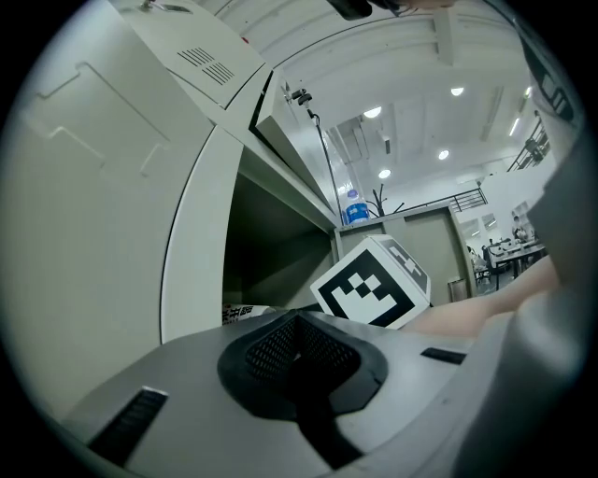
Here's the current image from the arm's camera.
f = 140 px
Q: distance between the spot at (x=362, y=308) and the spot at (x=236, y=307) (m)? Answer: Roughly 0.210 meters in a straight line.
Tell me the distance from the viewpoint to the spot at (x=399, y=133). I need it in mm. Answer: Around 3076 millimeters.
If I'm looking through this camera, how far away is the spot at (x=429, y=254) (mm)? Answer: Around 210 millimeters.
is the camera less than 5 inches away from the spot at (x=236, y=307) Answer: No.
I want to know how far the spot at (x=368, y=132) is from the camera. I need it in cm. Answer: Looks like 324.5 centimeters.
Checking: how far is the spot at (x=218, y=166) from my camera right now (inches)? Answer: 3.2 inches.
